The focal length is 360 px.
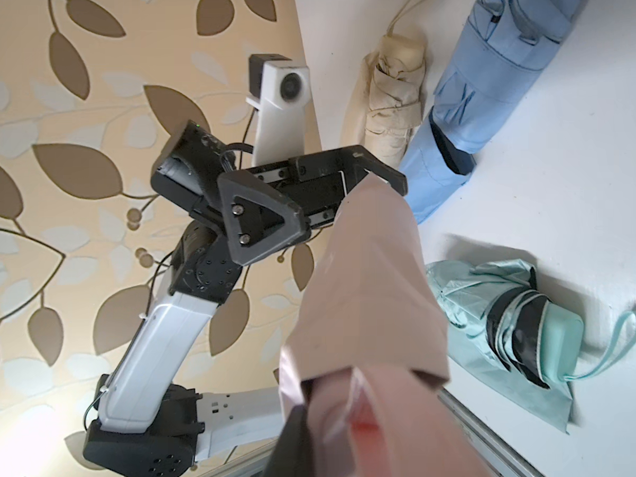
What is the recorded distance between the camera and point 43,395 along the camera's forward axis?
0.79 m

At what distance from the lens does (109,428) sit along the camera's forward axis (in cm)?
42.5

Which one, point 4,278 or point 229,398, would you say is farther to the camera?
point 4,278

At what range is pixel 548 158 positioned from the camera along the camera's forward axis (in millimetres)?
254

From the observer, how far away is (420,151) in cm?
36.0

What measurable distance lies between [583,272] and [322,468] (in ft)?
0.86

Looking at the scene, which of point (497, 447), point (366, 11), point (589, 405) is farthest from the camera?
point (366, 11)

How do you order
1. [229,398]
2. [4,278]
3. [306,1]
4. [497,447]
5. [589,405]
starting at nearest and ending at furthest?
[589,405], [497,447], [229,398], [306,1], [4,278]

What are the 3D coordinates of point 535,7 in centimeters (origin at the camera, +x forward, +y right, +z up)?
(21.0, 14.0, 13.8)

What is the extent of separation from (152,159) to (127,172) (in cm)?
5.2

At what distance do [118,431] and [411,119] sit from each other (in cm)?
46.5

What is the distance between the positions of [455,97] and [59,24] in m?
0.77

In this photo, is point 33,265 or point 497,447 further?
point 33,265

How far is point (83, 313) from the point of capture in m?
0.78

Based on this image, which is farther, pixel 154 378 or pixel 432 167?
pixel 154 378

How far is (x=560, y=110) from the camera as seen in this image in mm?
237

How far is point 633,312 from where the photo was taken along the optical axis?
0.22 metres

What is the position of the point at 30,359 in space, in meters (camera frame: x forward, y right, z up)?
(0.770, -0.562, -0.221)

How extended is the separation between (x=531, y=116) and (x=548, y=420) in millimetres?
249

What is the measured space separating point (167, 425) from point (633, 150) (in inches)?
20.62

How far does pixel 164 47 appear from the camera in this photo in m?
0.75

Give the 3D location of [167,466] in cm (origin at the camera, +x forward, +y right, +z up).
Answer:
(45.5, -17.7, -25.3)

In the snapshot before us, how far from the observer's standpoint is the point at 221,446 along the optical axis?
0.51 meters
